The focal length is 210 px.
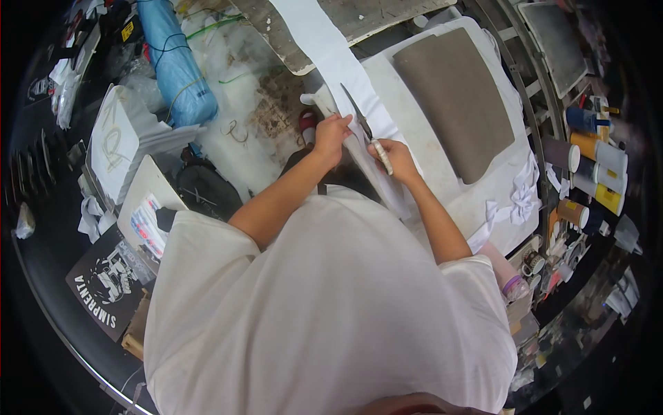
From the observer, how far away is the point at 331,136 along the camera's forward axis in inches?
16.14

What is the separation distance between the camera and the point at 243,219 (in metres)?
0.334

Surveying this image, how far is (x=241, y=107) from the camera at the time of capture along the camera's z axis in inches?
45.75

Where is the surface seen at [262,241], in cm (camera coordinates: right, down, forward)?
(-11.7, 6.4, 34.0)

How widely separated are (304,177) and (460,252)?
0.353m

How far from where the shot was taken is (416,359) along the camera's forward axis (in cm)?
15.1

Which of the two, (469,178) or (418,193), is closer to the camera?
(418,193)

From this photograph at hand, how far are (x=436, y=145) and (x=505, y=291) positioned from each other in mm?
478

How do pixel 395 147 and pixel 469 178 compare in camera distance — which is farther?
pixel 469 178

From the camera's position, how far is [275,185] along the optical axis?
375 mm

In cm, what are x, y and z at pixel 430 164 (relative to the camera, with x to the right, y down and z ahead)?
(26.2, -10.2, 52.4)

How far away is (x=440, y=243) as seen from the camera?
15.54 inches

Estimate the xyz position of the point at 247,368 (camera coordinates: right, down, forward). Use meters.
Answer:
(-0.068, 0.133, 0.124)

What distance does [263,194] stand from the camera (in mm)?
364

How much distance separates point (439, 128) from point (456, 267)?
33.5cm

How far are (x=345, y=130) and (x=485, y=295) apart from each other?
456 mm

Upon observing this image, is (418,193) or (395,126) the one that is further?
(395,126)

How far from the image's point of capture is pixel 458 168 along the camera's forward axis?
19.74 inches

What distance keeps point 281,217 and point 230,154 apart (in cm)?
111.1

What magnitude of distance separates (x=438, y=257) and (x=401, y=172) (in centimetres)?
19.7

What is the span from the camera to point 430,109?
43.6 cm
